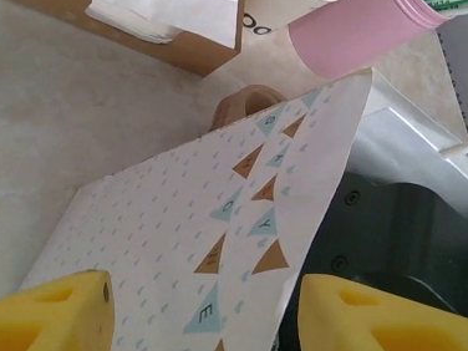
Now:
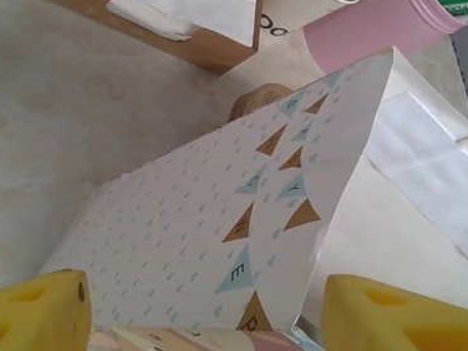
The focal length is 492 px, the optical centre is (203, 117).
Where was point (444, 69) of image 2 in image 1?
[431, 61]
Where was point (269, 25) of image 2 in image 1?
[252, 24]
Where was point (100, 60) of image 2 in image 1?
[80, 66]
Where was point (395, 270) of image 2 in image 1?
hidden
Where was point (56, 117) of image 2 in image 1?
[37, 126]
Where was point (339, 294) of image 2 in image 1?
on the gripper
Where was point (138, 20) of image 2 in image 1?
[118, 24]
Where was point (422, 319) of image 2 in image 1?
on the gripper
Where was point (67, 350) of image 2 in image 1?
on the gripper
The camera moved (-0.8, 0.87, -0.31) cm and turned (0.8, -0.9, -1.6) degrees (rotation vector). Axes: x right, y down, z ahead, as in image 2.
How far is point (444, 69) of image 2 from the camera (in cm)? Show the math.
Match in image 1: (431, 61)
Lens distortion: small
With the camera's turn undone = (431, 61) rotated by (-0.8, 0.9, 1.6) degrees = (442, 74)
Parallax in y = 74 - 69 = 5 px, too small to triangulate
Depth by eye: about 77.7 cm
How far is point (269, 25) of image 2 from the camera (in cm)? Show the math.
Match in image 1: (252, 24)
Lens distortion: small
With the camera's turn undone = (252, 24) rotated by (-0.8, 0.9, 1.6) degrees = (262, 32)
Parallax in x = 262 - 269 = -7 px, too small to triangulate
Depth by eye: about 52.6 cm
